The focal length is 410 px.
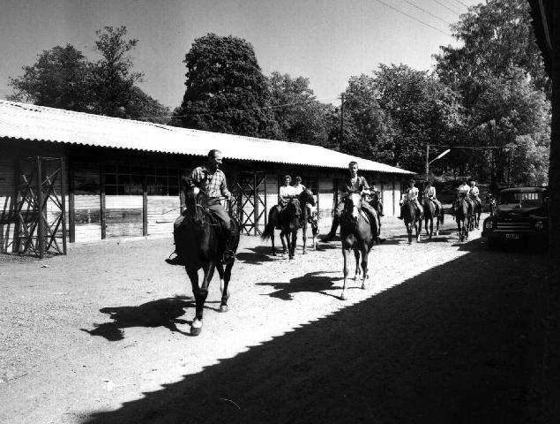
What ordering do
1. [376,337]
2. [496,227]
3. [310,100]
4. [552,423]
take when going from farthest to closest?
[310,100] → [496,227] → [376,337] → [552,423]

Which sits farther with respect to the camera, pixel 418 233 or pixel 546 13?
pixel 418 233

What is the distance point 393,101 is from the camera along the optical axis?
5125 centimetres

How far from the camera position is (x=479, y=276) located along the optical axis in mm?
9406

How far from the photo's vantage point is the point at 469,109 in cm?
4525

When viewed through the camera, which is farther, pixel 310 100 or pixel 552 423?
pixel 310 100

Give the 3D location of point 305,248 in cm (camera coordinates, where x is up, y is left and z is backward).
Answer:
(-122, -85, -1358)

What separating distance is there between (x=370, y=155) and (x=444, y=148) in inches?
332

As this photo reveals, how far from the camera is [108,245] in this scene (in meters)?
15.0

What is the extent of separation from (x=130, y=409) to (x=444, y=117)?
4553cm

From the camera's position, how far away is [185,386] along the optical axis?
4.16 metres

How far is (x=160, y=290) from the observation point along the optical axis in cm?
862

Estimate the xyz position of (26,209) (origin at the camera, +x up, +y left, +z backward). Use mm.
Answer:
(72, 8213, -13266)

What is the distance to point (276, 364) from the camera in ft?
15.3

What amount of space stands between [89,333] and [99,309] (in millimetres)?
1229

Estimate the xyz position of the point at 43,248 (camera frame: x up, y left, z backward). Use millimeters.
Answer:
(-1132, 7308, -12641)

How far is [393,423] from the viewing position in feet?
11.1

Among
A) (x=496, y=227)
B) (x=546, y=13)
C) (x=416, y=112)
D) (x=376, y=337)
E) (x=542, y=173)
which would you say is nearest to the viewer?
(x=376, y=337)

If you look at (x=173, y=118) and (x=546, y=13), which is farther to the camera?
(x=173, y=118)

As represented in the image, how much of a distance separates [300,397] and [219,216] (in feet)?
10.9

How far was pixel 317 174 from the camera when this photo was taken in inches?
1000

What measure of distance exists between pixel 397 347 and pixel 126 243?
1275 cm

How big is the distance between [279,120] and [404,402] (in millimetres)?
54515
